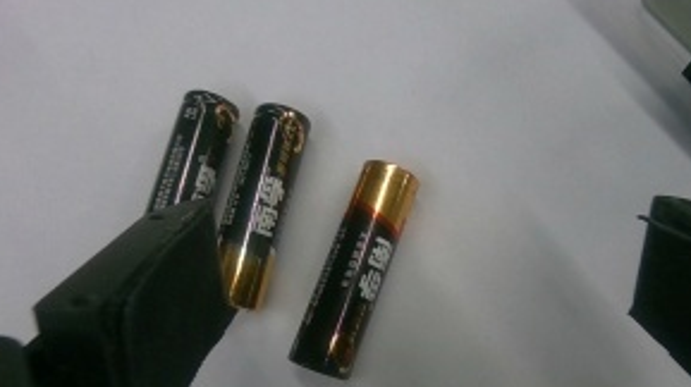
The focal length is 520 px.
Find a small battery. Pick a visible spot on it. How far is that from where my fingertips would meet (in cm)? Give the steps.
Where the fingertips would meet: pixel (432, 266), depth: about 11.2 cm
Small battery: pixel (340, 306), depth: about 11.3 cm
Ahead = object depth - fingertip depth = 11.3 - 11.2 = 0.1 cm
Right of the fingertips: about -2.0 cm
Down from the fingertips: about 0.9 cm
Total distance = sqrt(ahead^2 + right^2 + down^2) = sqrt(0.1^2 + (-2.0)^2 + 0.9^2) = 2.2 cm
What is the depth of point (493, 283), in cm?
12.2
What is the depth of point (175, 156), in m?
0.122
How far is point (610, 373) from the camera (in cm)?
11.5
